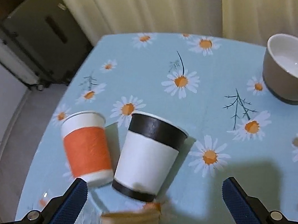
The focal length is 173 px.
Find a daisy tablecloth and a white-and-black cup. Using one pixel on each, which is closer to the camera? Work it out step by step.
Daisy tablecloth: at (214, 102), depth ≈ 24.8 cm
White-and-black cup: at (148, 159), depth ≈ 17.8 cm
Compare the depths: 17.8 < 24.8
Closer to the camera: white-and-black cup
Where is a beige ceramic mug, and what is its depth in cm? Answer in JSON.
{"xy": [293, 69], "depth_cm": 20.8}
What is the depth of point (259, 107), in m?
0.23
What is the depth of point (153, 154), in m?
0.18
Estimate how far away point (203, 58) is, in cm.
28.6
